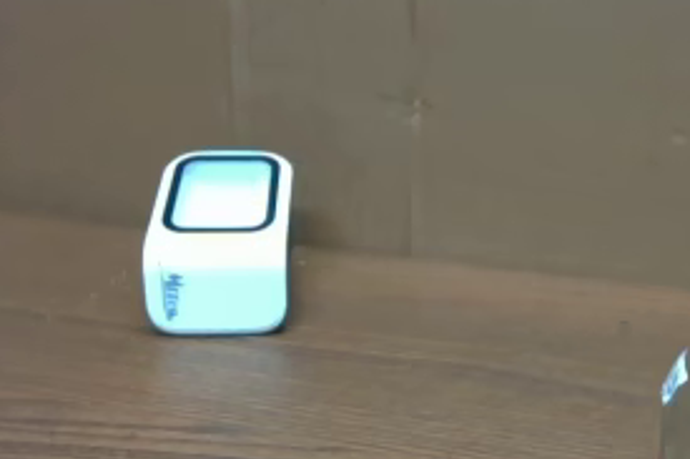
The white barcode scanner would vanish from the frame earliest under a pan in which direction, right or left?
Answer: Right
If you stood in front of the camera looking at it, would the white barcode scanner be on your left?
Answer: No
